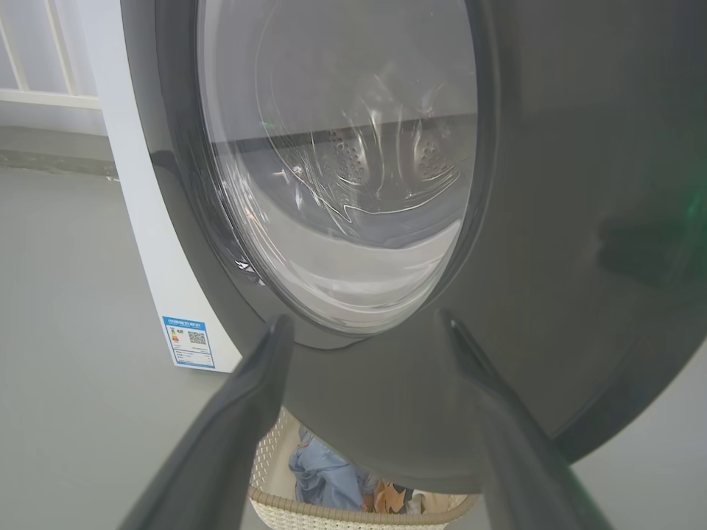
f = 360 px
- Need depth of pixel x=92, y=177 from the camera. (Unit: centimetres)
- 128.4 centimetres
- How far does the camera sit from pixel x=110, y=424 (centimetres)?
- 54.6 centimetres
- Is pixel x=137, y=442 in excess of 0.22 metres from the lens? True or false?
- true
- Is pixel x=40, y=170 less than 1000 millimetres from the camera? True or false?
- false
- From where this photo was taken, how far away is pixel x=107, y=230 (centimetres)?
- 99.8 centimetres
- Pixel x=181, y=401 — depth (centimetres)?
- 58.6 centimetres
